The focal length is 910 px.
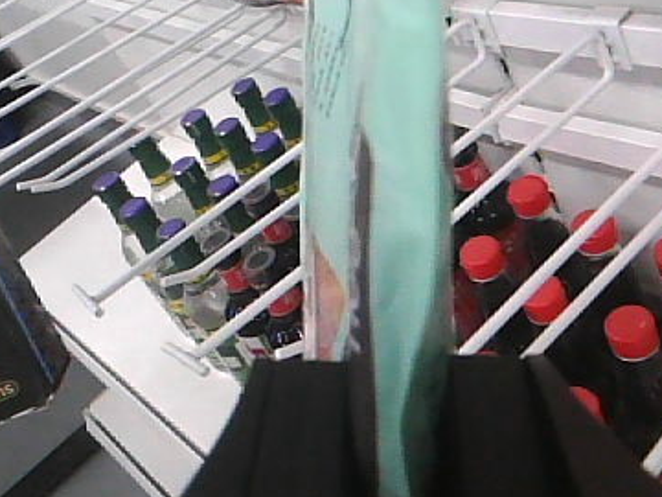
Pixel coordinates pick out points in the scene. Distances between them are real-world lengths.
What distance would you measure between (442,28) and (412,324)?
0.032m

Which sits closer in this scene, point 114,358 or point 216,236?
point 216,236

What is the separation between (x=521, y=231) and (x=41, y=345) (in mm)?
425

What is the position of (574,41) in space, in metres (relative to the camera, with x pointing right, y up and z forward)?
(0.158, 0.134, 0.568)

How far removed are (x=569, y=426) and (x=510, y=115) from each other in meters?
0.608

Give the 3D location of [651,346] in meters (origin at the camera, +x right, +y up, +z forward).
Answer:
(0.198, -0.061, 0.554)

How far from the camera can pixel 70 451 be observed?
1.695 m

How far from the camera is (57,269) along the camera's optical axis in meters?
1.354

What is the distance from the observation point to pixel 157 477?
133.1 cm

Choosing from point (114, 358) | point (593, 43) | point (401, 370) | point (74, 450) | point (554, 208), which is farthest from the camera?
point (74, 450)

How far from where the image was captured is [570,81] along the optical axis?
642 millimetres

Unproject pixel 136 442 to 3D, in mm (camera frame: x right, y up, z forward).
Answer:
(-285, -286, 1395)

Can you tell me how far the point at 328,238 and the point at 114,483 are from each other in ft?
5.212

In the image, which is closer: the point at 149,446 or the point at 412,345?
the point at 412,345

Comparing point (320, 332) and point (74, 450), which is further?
point (74, 450)

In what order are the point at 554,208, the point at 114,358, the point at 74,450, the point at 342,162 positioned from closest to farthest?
the point at 342,162
the point at 554,208
the point at 114,358
the point at 74,450

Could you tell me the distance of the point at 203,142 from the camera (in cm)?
98.2

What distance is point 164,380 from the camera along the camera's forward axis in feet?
3.417

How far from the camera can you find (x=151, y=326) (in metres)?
1.126

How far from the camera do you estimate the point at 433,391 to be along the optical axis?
10.1cm

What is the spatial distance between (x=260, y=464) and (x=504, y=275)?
0.587 m

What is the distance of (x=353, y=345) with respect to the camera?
0.105 m

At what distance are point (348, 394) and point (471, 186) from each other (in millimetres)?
678
